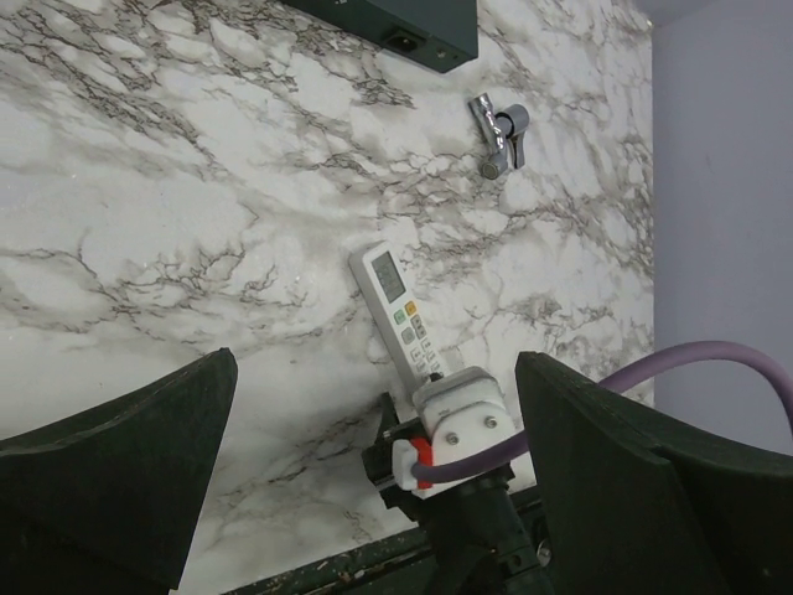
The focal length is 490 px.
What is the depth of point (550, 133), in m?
0.594
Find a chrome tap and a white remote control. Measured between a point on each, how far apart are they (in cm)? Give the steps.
Chrome tap: at (504, 127), depth ≈ 49.5 cm
White remote control: at (376, 267), depth ≈ 38.1 cm
Difference in the image plane ≈ 19.8 cm
Depth difference = 49.5 - 38.1 = 11.4 cm
Total distance = sqrt(difference in the image plane^2 + depth difference^2) = sqrt(19.8^2 + 11.4^2) = 22.8 cm
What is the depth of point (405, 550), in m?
0.420
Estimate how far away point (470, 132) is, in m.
0.489
